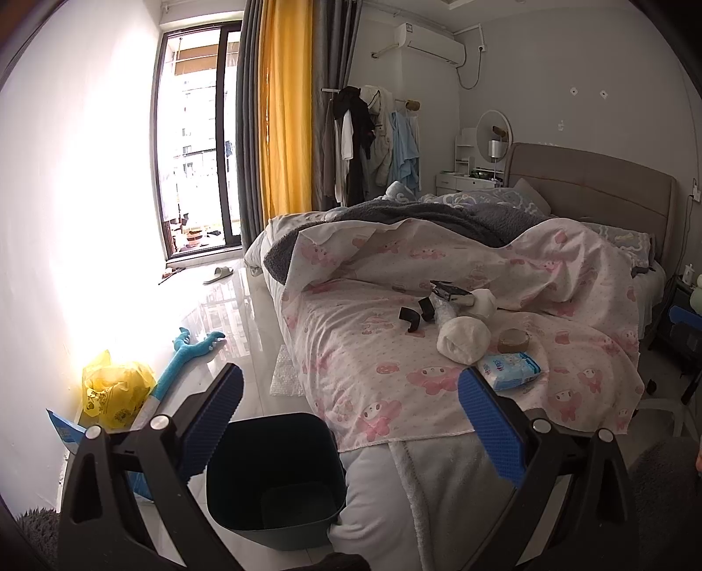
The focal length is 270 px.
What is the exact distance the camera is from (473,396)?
9.3 centimetres

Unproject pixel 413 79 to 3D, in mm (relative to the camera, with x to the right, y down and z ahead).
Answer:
(641, -2111, 2031)

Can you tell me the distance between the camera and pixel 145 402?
689mm

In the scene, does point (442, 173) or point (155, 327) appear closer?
point (155, 327)

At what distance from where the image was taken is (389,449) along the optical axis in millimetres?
254

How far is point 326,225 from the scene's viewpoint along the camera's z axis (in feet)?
1.732

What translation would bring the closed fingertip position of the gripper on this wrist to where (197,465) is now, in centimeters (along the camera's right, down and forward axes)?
(-4.8, 2.0, -6.8)

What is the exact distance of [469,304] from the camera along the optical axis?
1.350 ft

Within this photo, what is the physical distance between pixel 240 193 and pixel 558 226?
1986 mm

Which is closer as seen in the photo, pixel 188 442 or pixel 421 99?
pixel 188 442

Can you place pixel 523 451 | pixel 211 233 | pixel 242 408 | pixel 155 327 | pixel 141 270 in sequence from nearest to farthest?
1. pixel 523 451
2. pixel 242 408
3. pixel 155 327
4. pixel 141 270
5. pixel 211 233

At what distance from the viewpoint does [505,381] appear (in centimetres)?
26.6

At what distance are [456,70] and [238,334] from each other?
3332mm

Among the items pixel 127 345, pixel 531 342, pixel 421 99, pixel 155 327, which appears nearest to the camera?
pixel 531 342

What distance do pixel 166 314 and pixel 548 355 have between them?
169.2cm

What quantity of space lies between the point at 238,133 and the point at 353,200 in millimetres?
1043

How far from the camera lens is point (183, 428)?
64mm

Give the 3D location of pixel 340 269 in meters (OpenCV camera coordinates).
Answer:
(-0.018, -0.046, 0.587)

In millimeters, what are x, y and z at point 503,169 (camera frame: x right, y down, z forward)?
(1456, -1146, 2063)

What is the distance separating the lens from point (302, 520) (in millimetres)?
444

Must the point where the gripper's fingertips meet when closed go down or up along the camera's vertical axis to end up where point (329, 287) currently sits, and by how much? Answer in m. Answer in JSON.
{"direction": "up", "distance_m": 0.042}

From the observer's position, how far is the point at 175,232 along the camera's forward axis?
2239 millimetres

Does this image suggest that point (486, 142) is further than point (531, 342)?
Yes

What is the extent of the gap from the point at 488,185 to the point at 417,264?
6.668 ft

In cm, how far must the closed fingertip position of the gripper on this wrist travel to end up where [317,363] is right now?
33.4

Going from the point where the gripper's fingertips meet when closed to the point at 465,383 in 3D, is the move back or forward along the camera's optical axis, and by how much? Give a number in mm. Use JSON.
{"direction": "back", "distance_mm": 29}

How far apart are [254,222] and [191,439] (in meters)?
2.100
